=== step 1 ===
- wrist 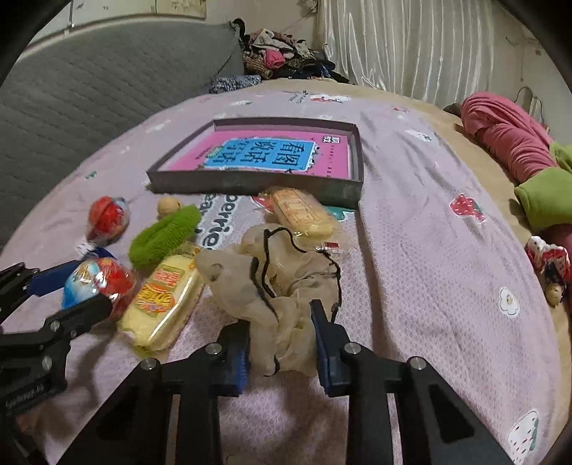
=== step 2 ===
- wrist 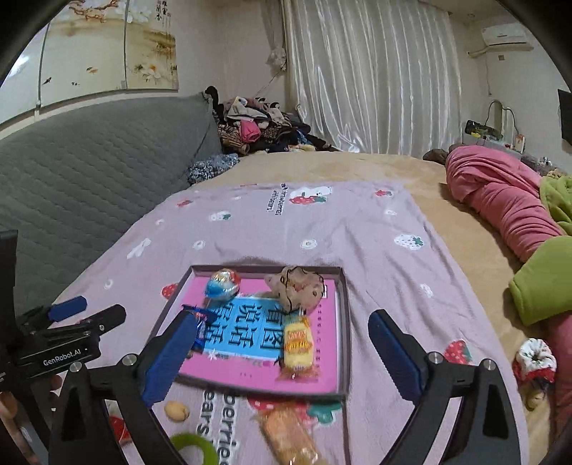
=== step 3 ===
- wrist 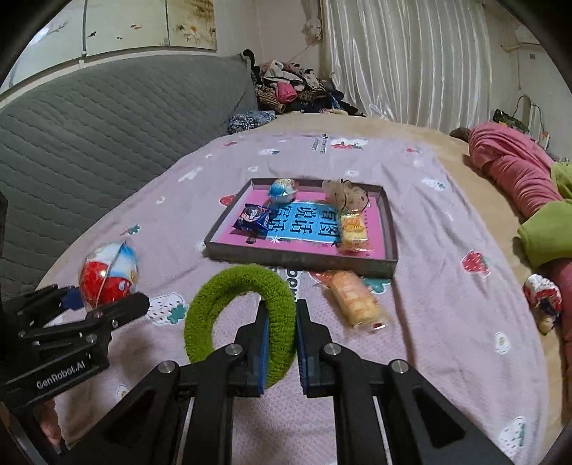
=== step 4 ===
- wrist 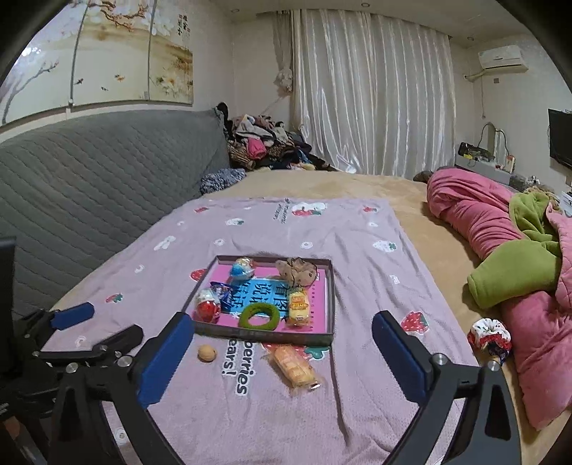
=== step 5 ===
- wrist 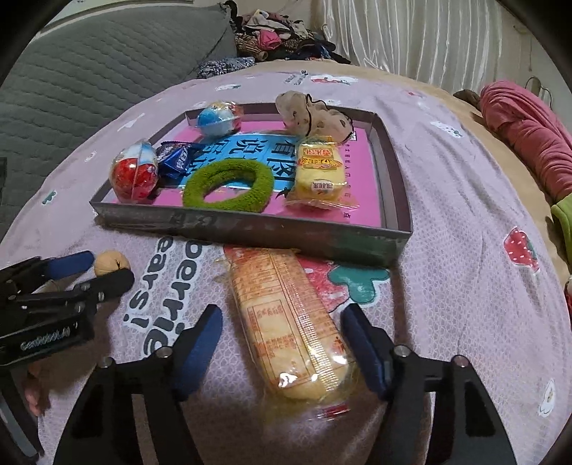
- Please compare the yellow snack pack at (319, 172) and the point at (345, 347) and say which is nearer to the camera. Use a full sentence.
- Out of the yellow snack pack at (319, 172) and the point at (345, 347), closest to the camera is the point at (345, 347).
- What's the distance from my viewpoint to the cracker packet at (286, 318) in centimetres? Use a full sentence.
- Measured from the camera, the cracker packet at (286, 318) is 9.1 cm away.
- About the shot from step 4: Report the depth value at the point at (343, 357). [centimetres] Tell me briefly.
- The point at (343, 357) sits 32.4 cm from the camera.
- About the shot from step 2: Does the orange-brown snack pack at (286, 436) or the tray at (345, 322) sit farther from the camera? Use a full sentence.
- Ranking the orange-brown snack pack at (286, 436) and the tray at (345, 322) by depth, the farther comes out as the tray.
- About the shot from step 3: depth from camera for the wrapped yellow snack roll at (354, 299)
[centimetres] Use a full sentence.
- The estimated depth of the wrapped yellow snack roll at (354, 299) from the camera is 23.6 cm.
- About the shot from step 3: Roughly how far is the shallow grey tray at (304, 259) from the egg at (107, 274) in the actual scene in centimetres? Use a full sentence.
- The Euclidean distance from the shallow grey tray at (304, 259) to the egg at (107, 274) measures 25.0 cm.
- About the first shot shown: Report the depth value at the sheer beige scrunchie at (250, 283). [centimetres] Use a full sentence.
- As far as I can tell, the sheer beige scrunchie at (250, 283) is 10.1 cm from the camera.
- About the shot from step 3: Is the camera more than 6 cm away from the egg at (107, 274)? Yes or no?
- yes
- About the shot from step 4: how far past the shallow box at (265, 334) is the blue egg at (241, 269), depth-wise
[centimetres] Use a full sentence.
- The difference in camera distance, the blue egg at (241, 269) minus the shallow box at (265, 334), is 13.6 cm.
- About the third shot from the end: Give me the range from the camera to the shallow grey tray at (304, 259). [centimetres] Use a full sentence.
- The shallow grey tray at (304, 259) lies at roughly 31.5 cm from the camera.
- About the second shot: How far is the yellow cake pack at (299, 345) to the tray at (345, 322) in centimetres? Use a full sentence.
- Measured point to point, the yellow cake pack at (299, 345) and the tray at (345, 322) are 8.3 cm apart.
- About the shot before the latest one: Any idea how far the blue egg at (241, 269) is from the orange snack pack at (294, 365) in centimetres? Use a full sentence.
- From the blue egg at (241, 269) to the orange snack pack at (294, 365) it is 26.7 cm.
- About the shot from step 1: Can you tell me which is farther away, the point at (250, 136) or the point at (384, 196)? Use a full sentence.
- Of the point at (250, 136) and the point at (384, 196), the one with the larger depth is the point at (250, 136).
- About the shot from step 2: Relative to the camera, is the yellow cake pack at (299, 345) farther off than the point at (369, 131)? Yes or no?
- no
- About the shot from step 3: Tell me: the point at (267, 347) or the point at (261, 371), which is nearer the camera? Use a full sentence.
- Checking the point at (267, 347) against the point at (261, 371), the one with less depth is the point at (261, 371).
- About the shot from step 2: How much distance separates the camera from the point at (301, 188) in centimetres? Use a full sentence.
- The range from the camera to the point at (301, 188) is 77.4 cm.
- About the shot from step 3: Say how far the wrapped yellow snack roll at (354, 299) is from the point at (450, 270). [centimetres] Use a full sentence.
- Taking depth into account, the wrapped yellow snack roll at (354, 299) and the point at (450, 270) are 19.0 cm apart.
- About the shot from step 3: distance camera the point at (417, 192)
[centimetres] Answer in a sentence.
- The distance from the camera to the point at (417, 192) comes out to 44.9 cm.
